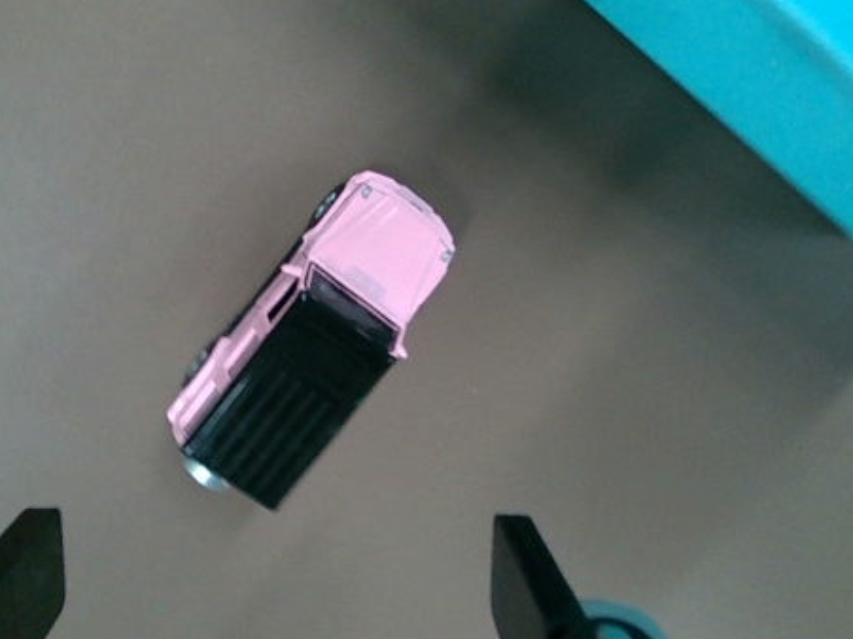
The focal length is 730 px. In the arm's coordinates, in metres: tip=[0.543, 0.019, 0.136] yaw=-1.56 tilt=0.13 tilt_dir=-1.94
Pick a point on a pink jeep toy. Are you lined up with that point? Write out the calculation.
Pink jeep toy: pixel (275, 386)
Spot straight below the gripper: (266, 389)
Offset right in the image ≈ 0.003 m
Offset up in the image ≈ 0.000 m
Image right, in the arm's axes = (cos(yaw), sin(yaw)) = (cos(-1.56), sin(-1.56)) = (0.011, -1.000)
Image up, in the arm's axes = (-sin(yaw), cos(yaw)) = (1.000, 0.011)
Move = offset right × image right + offset up × image up = 0.003 × (0.011, -1.000) + 0.000 × (1.000, 0.011) = (0.000, -0.003) m
New position = tip + move = (0.543, 0.019) + (0.000, -0.003) = (0.543, 0.016) m
Length of the move = √(0.000² + (-0.003)²) = 0.003 m
Lined up (within 0.02 m)? 0.003 < 0.02, so yes
